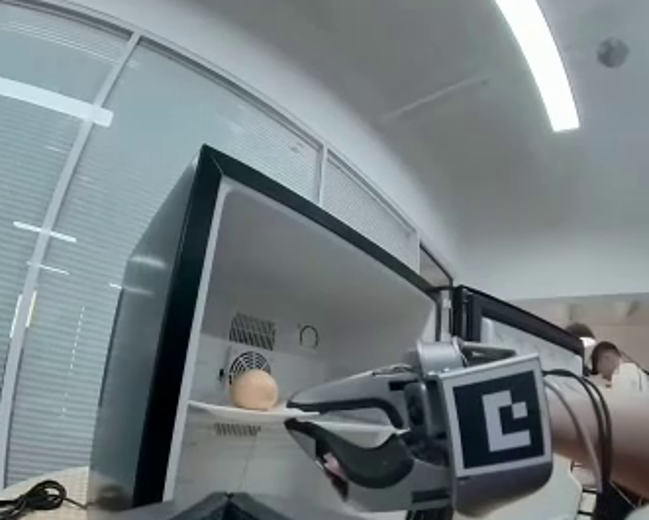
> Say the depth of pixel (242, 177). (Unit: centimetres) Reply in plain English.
The depth of pixel (242, 177) is 25.9 centimetres.
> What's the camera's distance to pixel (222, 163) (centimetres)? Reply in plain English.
The camera is separated from pixel (222, 163) by 24.8 centimetres.
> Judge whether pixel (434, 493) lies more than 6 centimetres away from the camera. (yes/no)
Yes
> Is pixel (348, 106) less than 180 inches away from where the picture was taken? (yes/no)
Yes
